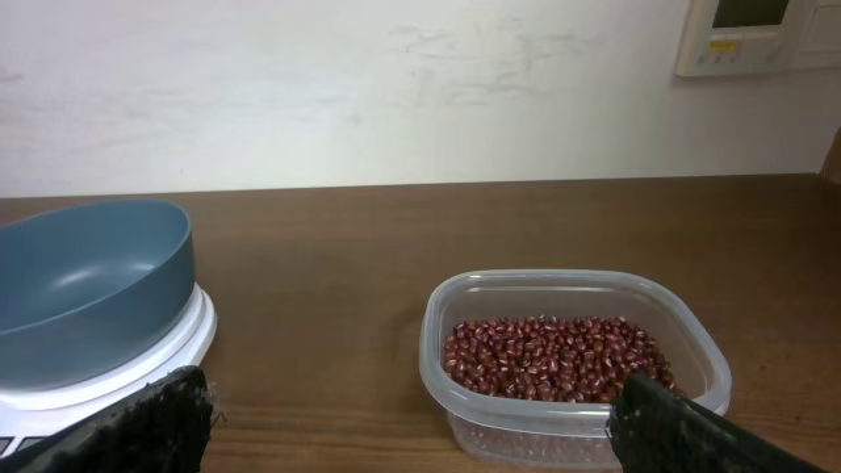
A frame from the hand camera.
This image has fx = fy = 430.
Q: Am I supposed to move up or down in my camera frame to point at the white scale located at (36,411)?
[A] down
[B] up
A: [A]
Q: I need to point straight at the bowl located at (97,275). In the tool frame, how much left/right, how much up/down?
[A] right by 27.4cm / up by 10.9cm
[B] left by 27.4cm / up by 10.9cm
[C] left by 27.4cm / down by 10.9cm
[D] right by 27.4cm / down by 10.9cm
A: [C]
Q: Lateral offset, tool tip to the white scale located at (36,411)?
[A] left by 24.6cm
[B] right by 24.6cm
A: [A]
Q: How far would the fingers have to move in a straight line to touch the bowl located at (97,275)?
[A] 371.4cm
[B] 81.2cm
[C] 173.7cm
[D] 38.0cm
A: [D]
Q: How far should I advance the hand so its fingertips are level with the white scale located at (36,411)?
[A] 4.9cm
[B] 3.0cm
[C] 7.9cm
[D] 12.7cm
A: [D]
